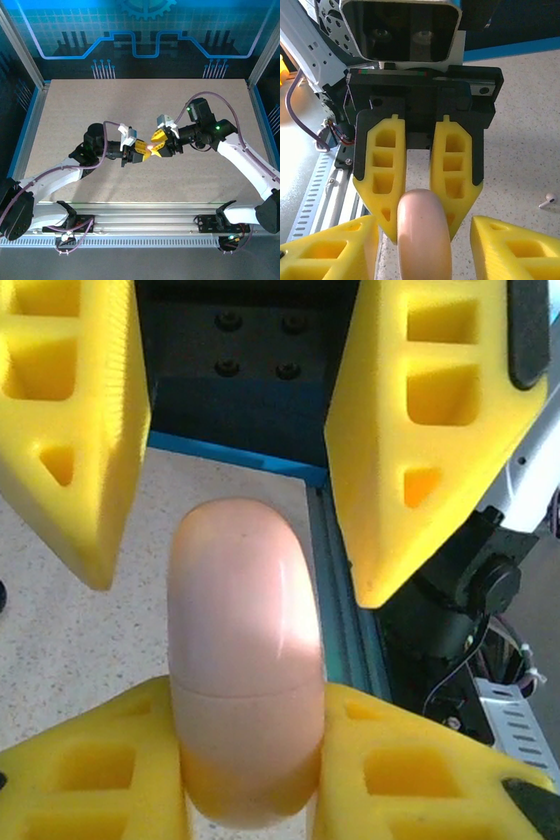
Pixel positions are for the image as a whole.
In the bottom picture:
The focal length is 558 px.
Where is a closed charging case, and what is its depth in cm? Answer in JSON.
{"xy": [245, 657], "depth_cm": 6.4}
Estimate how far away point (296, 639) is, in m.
0.066
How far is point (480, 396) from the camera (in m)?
0.080
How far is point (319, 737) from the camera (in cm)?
6.9
